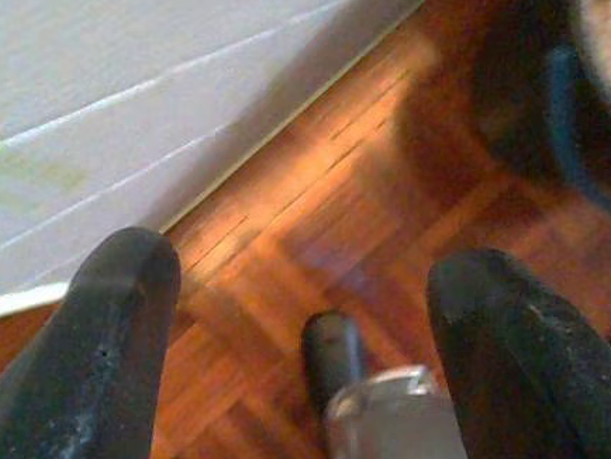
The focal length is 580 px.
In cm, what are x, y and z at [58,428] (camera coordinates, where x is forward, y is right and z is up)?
(5.5, -2.5, -2.0)

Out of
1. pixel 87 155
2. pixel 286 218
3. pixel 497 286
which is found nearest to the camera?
pixel 497 286

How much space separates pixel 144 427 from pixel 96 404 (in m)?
0.020

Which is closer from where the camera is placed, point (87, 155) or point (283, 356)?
point (87, 155)

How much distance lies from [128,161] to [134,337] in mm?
288

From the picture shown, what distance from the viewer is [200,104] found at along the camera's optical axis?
36.1 centimetres

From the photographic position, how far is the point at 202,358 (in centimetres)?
64.3

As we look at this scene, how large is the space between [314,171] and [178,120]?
311 mm

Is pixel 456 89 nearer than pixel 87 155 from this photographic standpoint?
No

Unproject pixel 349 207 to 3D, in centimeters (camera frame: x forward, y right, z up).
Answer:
(65.2, 4.8, 2.4)

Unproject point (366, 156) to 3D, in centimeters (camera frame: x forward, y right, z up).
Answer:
(65.1, 6.7, 8.1)

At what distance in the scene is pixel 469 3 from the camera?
0.646m

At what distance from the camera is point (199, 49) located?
0.280 m

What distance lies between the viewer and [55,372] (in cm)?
6.0

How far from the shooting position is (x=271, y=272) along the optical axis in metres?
0.646

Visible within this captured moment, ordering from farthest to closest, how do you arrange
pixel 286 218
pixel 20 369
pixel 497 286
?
pixel 286 218 > pixel 497 286 > pixel 20 369

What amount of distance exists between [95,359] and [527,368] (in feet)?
0.165

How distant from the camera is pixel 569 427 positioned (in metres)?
0.062

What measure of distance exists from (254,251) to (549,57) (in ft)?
1.180

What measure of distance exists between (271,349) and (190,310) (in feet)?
0.332

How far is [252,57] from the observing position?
36.2cm

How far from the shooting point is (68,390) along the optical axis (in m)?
0.058

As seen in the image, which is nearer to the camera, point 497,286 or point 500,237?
point 497,286
